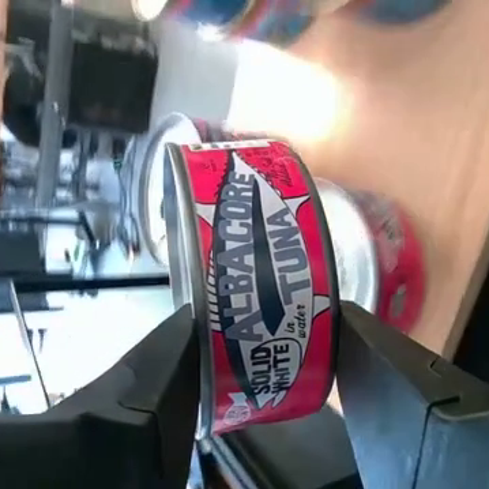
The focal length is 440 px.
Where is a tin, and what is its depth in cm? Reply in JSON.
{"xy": [252, 264], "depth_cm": 9.3}
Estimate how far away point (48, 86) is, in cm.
256.1
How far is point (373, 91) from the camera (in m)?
0.20
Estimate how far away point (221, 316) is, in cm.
9.1
